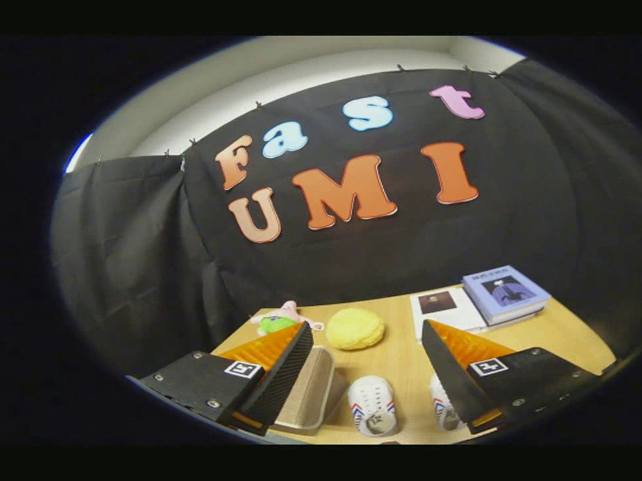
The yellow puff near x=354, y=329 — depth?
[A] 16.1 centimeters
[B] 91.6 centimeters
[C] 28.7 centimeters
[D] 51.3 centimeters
[D]

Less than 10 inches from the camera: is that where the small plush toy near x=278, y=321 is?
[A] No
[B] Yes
[A]

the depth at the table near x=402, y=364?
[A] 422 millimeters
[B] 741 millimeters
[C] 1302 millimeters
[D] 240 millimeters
[A]

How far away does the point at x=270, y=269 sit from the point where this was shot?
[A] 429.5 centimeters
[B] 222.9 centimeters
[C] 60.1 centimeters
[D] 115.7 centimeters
[D]

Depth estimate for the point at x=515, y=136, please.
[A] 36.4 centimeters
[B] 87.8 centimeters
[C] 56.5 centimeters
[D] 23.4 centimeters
[C]

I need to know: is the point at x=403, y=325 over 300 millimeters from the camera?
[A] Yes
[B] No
[A]

